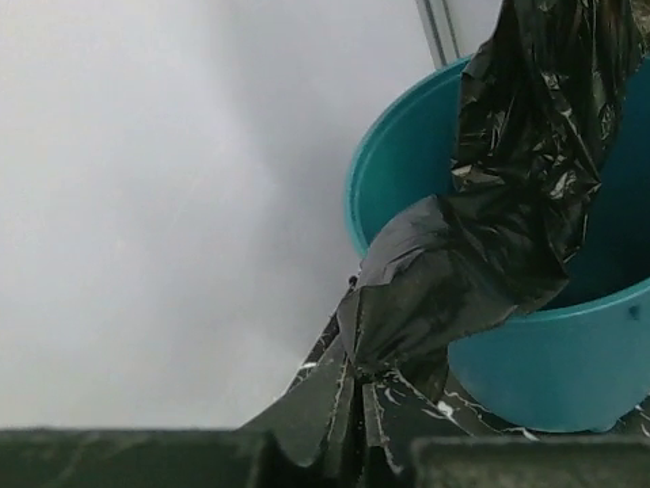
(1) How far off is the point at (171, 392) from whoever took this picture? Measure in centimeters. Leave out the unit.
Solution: 49.5
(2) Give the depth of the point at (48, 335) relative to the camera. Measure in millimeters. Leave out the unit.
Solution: 397
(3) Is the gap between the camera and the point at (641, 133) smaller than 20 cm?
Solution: No.
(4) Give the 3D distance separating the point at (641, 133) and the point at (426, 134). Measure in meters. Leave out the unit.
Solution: 0.162
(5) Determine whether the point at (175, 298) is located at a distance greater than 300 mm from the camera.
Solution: Yes.
